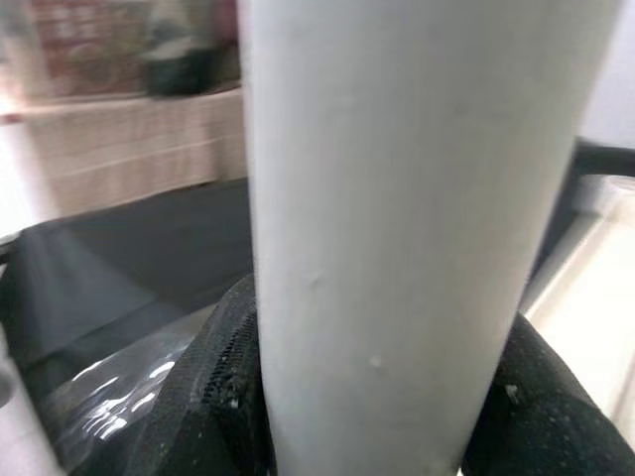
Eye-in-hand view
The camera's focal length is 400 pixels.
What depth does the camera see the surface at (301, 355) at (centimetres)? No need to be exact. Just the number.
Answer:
6
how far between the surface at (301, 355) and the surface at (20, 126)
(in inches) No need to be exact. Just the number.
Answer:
31
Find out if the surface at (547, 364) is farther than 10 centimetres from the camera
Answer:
No
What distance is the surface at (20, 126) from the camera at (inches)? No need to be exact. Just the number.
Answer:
25
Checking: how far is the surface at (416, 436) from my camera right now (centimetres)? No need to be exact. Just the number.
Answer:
6
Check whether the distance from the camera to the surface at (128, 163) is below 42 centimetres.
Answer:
No
